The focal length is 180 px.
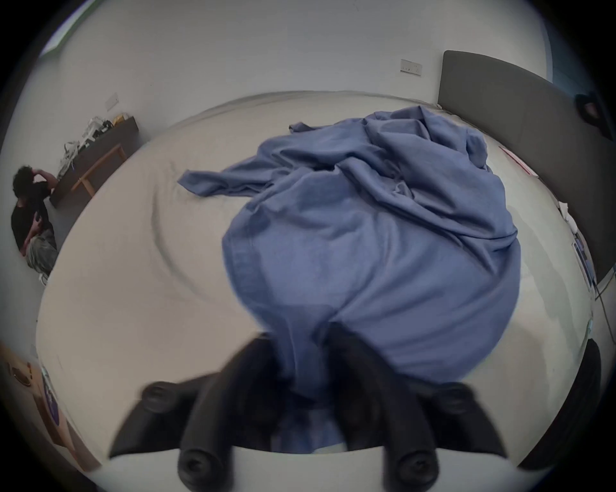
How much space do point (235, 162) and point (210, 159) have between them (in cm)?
7.7

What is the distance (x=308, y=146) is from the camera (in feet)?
0.684

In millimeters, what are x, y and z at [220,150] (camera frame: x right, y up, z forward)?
(-181, 199, 315)

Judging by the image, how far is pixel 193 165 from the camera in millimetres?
288

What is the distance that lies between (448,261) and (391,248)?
0.226 feet

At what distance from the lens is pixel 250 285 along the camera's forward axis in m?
0.158

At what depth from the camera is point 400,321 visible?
13.3 centimetres

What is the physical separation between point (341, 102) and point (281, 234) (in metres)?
0.708

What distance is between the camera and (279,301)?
0.148 meters

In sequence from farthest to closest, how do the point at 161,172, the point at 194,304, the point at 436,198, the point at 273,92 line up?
1. the point at 273,92
2. the point at 161,172
3. the point at 436,198
4. the point at 194,304

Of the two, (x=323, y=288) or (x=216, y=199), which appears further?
(x=216, y=199)

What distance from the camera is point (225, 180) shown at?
0.684 ft

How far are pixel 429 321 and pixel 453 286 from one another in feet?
0.159

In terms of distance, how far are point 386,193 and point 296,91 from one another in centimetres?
111.4

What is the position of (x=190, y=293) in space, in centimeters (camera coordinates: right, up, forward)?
(-10.4, -4.1, 13.5)

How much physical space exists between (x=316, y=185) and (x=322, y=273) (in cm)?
9.9

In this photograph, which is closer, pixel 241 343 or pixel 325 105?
pixel 241 343

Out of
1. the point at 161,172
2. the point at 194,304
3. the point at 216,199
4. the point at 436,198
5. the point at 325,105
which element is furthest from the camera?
the point at 325,105

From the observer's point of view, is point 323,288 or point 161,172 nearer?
point 323,288

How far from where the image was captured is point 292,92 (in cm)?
81.4

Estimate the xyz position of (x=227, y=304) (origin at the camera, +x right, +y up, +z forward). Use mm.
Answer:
(-63, -46, 129)

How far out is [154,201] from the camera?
9.12 inches

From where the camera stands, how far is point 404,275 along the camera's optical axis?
15.0 centimetres
